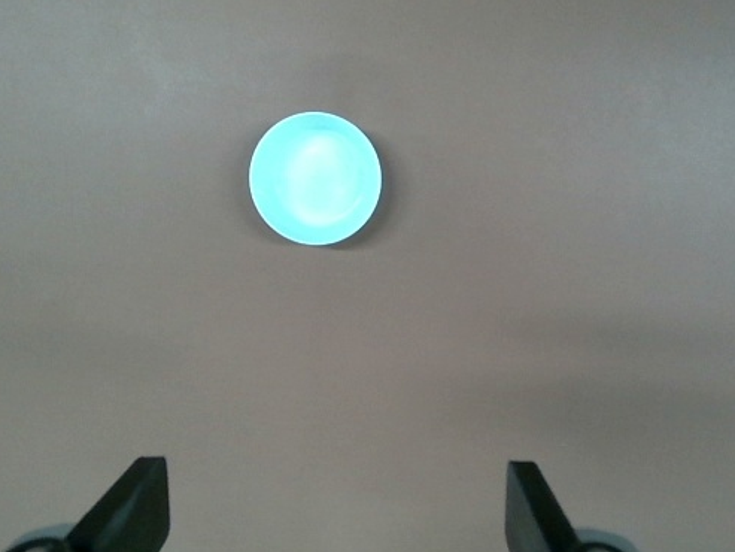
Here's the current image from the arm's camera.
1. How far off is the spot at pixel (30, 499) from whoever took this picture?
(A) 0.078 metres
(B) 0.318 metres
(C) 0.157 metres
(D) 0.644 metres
D
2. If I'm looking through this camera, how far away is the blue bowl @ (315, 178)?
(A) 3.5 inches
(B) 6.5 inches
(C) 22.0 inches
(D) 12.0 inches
C
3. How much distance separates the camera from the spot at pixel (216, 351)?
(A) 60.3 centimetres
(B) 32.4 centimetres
A
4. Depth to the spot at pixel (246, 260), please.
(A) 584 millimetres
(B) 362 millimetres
A
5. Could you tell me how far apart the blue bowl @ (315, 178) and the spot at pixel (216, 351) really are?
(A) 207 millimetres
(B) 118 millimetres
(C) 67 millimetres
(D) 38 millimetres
A
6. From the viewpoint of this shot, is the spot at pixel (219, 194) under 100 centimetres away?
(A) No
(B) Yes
B
